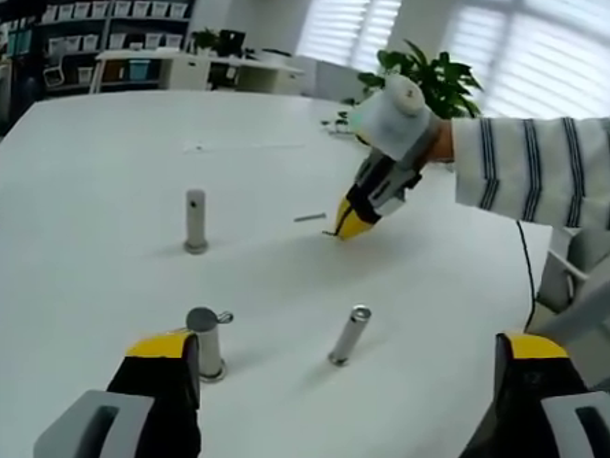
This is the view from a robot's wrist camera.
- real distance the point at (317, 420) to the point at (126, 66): 515.6 cm
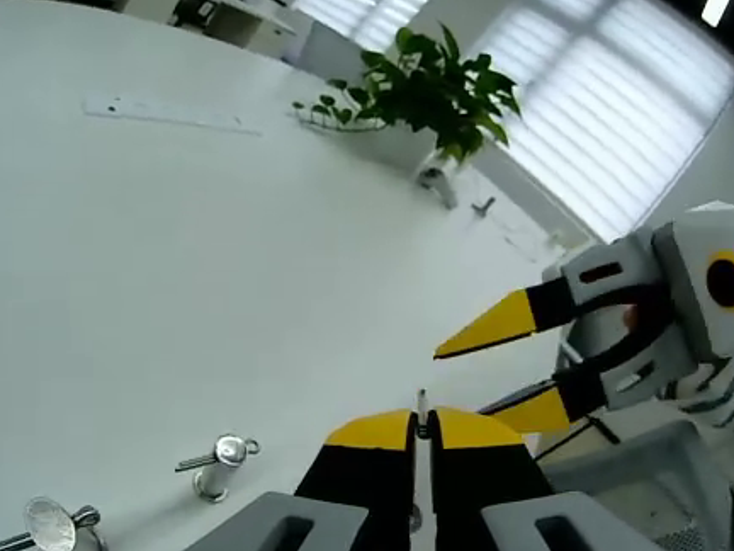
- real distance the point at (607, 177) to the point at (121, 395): 251.2 cm
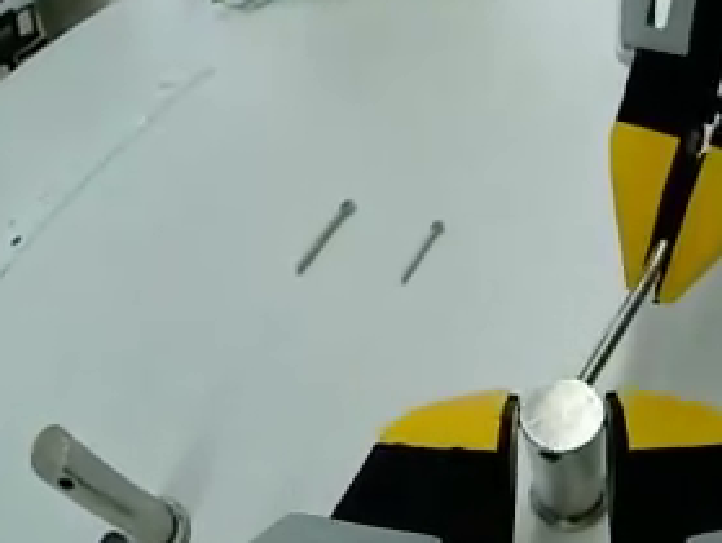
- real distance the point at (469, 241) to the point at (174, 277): 16.2 cm
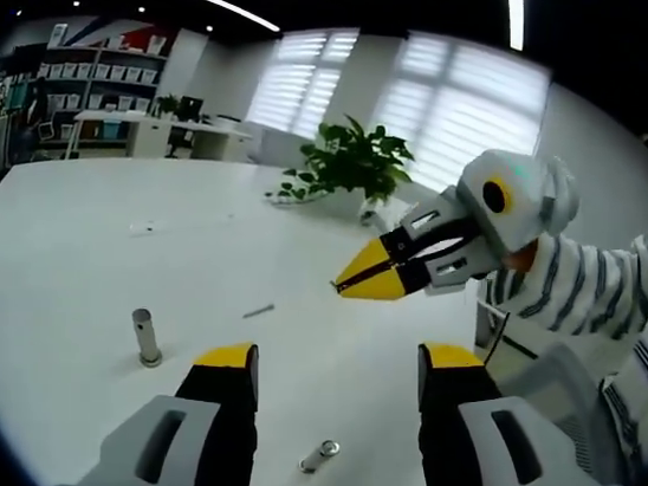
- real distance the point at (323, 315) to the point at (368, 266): 21.0 cm
